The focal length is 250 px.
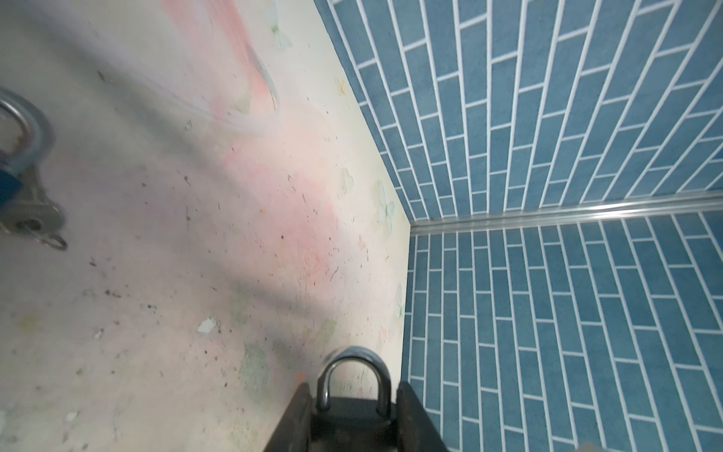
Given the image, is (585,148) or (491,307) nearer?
(585,148)

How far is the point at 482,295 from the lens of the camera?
26.37 inches

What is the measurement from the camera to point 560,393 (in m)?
0.526

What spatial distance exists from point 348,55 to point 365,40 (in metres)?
0.036

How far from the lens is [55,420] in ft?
0.388

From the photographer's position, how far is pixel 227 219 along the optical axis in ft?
0.679

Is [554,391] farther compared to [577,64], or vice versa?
[554,391]

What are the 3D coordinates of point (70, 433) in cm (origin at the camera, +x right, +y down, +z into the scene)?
(-13.7, 8.5, 12.3)

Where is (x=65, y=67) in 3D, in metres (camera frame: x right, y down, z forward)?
(-0.145, -0.086, 0.129)

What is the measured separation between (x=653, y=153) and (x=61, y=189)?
2.694 ft

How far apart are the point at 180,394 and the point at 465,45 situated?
52.2 centimetres

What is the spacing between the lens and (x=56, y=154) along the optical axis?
12.4 centimetres

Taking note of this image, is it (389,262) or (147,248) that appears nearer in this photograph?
(147,248)

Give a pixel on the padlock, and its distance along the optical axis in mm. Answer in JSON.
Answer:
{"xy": [352, 411], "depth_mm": 89}

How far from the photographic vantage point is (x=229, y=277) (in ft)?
0.676

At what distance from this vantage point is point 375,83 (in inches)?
18.08

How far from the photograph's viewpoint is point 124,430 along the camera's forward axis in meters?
0.141

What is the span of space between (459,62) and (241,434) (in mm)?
533
